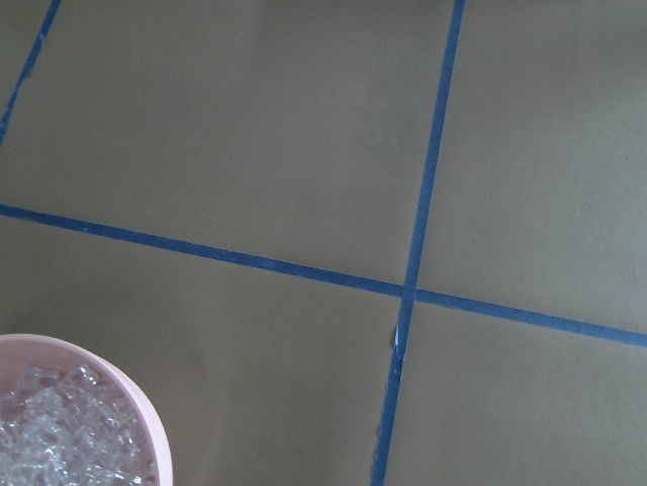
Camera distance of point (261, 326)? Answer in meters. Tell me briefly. The z-distance from the camera to point (261, 326) is 0.390 meters.
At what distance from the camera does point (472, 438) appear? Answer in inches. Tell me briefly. Along the camera's viewing axis, point (472, 438) is 14.3 inches out.
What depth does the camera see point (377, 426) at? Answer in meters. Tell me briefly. In camera coordinates, point (377, 426) has a depth of 0.368 meters.
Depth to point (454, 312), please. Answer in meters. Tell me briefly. Point (454, 312) has a depth from the camera of 0.387 meters.
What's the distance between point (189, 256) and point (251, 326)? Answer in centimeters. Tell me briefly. The vector from point (189, 256) to point (251, 326) has a length of 8.2 centimeters.
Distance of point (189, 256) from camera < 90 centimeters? Yes.
